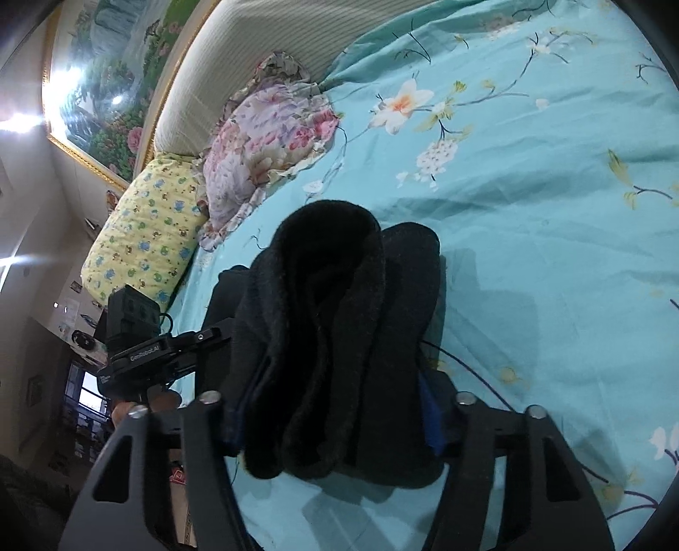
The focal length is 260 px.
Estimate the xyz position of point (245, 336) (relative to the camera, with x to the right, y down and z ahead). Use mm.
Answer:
(-38, 24, 102)

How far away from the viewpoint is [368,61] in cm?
32.5

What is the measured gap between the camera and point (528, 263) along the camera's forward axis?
0.319 feet

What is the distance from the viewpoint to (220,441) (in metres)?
0.061

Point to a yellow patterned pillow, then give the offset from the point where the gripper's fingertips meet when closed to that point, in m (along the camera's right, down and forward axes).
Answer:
(149, 229), offset (-0.532, -0.178, 0.458)

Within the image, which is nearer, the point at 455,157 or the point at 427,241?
the point at 427,241

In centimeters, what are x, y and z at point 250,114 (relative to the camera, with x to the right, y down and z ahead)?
(-17.8, -33.8, 43.4)

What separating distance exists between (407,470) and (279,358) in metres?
0.066

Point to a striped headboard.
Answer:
(237, 49)

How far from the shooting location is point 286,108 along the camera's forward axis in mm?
405

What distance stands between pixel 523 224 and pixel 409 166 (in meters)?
0.137

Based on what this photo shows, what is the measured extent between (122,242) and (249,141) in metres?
0.488

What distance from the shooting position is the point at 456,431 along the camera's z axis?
0.063 meters

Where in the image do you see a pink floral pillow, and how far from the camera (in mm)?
[272,140], 423 mm

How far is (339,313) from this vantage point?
0.346 feet

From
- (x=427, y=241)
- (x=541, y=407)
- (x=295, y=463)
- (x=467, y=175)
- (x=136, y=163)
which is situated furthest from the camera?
(x=136, y=163)

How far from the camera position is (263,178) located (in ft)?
1.570

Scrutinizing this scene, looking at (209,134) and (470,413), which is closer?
(470,413)

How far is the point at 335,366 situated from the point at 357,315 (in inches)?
0.87

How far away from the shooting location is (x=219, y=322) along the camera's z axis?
9.11 inches
